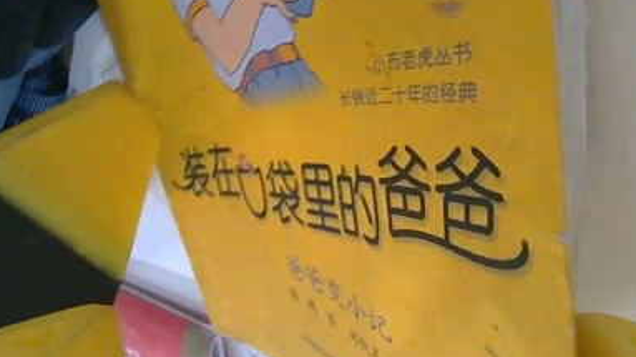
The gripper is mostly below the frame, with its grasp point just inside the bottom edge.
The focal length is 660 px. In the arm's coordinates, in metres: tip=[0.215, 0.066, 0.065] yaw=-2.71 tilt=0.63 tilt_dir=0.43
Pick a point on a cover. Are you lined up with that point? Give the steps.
Cover: at (357, 19)
Going straight down, the gripper lands at: (414, 267)
Error right in the image ≈ -0.014 m
Error up in the image ≈ 0.039 m
Image right, in the arm's axes = (cos(yaw), sin(yaw)) = (cos(-2.71), sin(-2.71)) = (-0.908, -0.418)
Image up, in the arm's axes = (-sin(yaw), cos(yaw)) = (0.418, -0.908)
Move = error right × image right + error up × image up = -0.014 × (-0.908, -0.418) + 0.039 × (0.418, -0.908) = (0.029, -0.030) m
Target = tip + move = (0.215, 0.066) + (0.029, -0.030) = (0.244, 0.036) m
Distance to move = √(0.029² + (-0.030)²) = 0.042 m
Lined up (within 0.02 m)? 0.042 ≥ 0.02, so no
